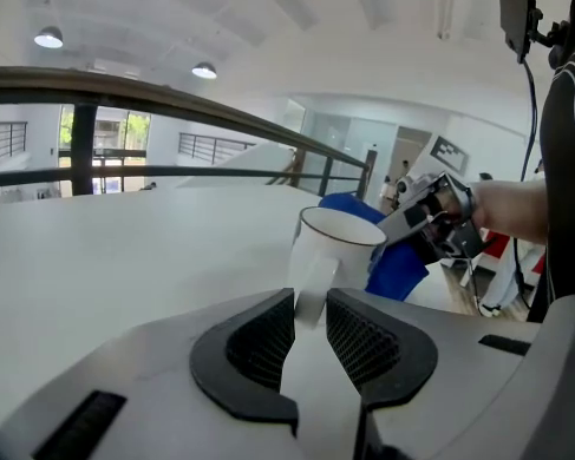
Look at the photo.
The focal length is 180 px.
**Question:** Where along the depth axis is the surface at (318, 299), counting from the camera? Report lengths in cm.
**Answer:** 10 centimeters

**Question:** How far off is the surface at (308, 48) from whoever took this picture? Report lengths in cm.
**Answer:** 253 centimeters

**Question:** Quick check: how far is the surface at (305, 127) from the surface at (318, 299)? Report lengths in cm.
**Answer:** 524 centimeters

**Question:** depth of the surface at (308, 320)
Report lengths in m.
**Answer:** 0.11 meters

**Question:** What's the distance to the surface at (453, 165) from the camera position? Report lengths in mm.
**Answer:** 149 millimeters

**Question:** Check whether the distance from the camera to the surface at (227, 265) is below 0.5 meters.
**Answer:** yep

